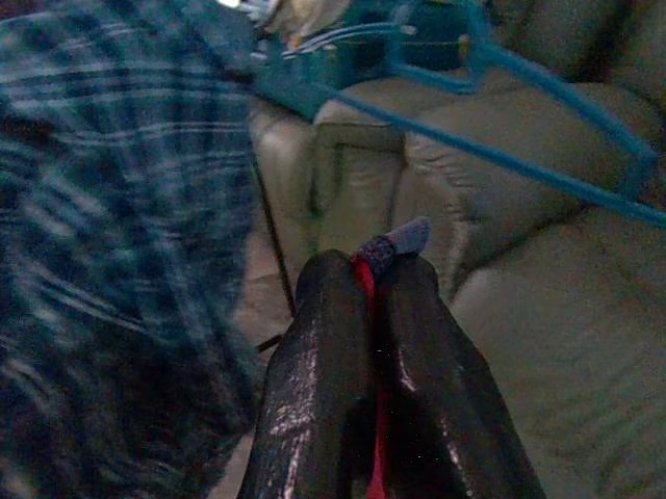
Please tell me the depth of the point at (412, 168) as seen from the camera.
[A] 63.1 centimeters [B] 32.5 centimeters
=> [A] 63.1 centimeters
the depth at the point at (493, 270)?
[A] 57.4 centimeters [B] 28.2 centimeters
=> [A] 57.4 centimeters
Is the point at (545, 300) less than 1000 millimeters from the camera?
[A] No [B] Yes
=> [B] Yes
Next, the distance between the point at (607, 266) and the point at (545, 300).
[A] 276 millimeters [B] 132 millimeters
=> [B] 132 millimeters
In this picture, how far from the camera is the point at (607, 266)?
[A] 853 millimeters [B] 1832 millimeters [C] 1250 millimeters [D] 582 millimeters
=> [D] 582 millimeters
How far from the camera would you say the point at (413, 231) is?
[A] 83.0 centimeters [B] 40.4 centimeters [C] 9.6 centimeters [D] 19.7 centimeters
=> [C] 9.6 centimeters
